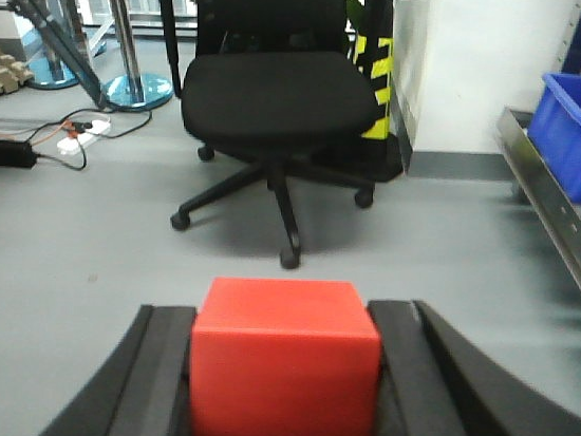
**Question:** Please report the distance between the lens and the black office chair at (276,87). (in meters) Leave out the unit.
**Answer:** 1.38

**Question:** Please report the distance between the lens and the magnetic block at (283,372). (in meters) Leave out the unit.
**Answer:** 0.09

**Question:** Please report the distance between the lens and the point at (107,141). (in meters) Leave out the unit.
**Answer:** 1.99

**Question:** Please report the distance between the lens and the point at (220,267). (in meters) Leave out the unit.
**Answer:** 1.48

